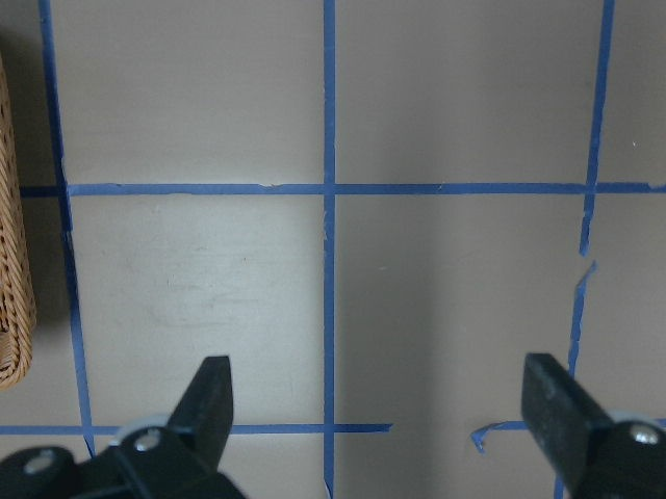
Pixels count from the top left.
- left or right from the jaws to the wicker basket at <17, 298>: left
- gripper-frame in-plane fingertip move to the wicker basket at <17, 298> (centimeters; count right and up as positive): [-27.5, -4.9]
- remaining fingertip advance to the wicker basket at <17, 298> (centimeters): 21.6
